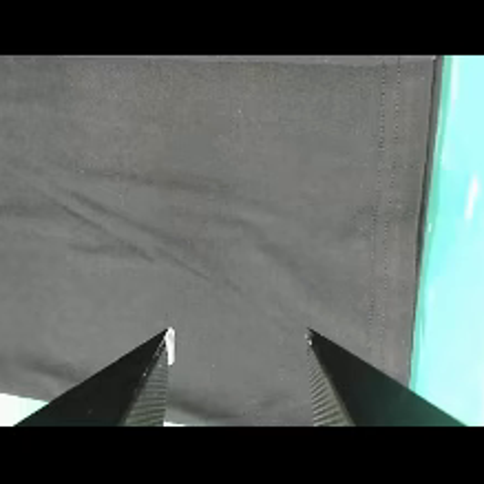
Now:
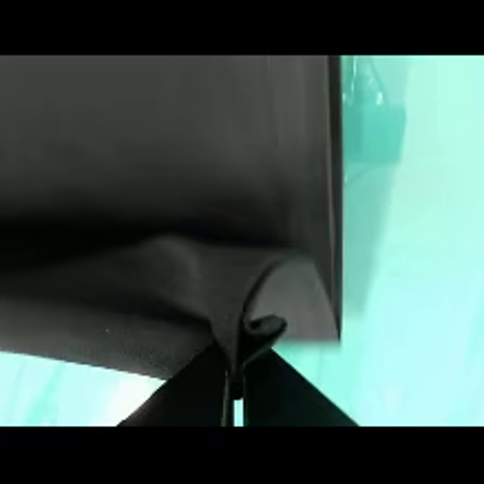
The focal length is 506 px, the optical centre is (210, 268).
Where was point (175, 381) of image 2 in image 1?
on the gripper
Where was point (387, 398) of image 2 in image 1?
out of view
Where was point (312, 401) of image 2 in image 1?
on the gripper
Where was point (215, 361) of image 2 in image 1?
on the gripper
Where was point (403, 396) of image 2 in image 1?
out of view
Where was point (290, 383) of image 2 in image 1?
on the gripper
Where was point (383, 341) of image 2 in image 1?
out of view
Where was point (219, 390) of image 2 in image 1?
on the gripper
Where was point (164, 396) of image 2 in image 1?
on the gripper
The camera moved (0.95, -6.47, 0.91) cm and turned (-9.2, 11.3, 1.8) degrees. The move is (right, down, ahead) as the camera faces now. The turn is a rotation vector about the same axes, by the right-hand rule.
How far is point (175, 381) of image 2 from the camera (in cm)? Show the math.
In image 1: it moves with the camera, so can't triangulate
Estimated depth ≈ 12.6 cm
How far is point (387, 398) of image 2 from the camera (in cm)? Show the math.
In image 1: out of view, so can't triangulate
Estimated depth ≈ 30.6 cm
